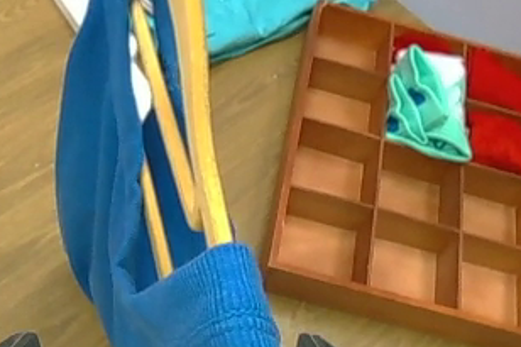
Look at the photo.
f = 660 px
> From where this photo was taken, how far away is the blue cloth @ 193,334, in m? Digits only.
0.188
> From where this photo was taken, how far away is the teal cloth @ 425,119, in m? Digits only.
0.642
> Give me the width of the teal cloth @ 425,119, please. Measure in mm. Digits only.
72
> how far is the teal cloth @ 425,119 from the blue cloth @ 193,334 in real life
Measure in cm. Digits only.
53.0
